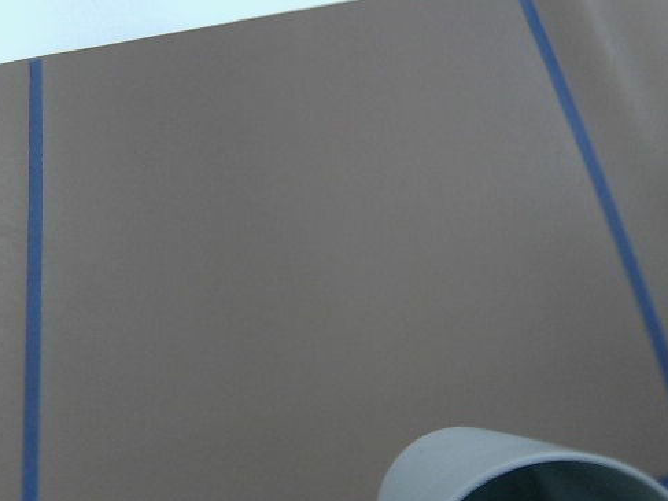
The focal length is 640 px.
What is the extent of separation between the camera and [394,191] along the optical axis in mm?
488

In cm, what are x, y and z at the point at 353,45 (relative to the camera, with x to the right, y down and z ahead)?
(1.7, -17.5, 54.9)

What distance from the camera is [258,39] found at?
549 mm

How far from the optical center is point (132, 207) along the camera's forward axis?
475mm

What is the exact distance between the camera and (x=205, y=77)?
0.530 metres

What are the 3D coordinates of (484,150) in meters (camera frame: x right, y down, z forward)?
(0.120, -0.080, 0.506)

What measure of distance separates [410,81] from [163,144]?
0.683 ft

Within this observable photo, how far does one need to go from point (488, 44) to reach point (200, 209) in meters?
0.288

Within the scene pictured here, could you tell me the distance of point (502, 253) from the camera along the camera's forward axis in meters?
0.467

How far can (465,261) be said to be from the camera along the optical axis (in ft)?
1.521

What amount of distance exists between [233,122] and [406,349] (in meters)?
0.227

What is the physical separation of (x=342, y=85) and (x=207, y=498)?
33.2 cm

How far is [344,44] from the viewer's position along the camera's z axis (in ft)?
1.802

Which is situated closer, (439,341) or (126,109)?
(439,341)

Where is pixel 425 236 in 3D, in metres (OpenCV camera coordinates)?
(0.068, -0.010, 0.472)

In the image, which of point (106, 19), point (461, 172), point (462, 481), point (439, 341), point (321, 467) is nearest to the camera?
point (462, 481)

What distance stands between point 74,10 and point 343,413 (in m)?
0.548

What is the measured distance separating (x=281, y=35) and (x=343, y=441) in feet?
1.128

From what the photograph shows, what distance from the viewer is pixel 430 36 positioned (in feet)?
1.824

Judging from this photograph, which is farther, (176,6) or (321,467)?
(176,6)

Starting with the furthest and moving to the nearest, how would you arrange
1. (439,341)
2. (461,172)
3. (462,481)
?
(461,172) → (439,341) → (462,481)

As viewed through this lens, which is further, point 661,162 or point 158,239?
point 661,162

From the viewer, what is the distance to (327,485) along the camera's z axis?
39.4 centimetres
